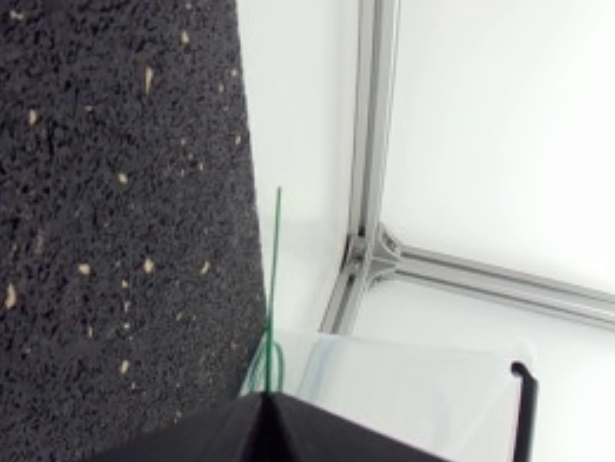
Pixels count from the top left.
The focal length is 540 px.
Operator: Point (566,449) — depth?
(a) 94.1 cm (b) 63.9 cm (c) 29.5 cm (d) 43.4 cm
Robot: (b)
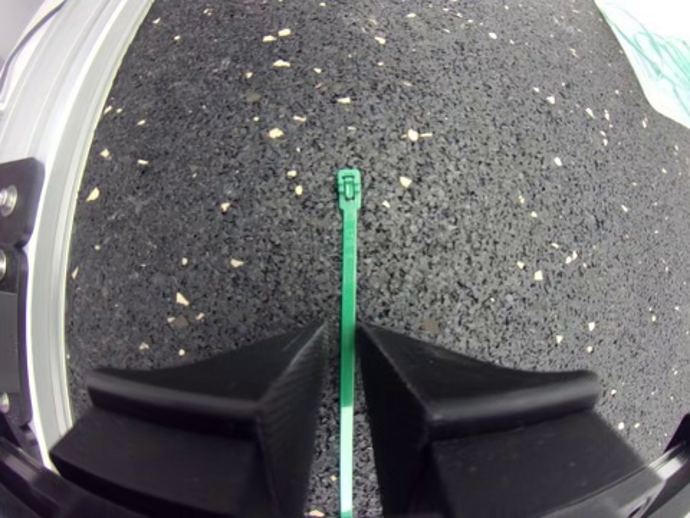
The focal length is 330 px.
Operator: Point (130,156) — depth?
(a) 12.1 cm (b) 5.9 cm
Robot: (a)
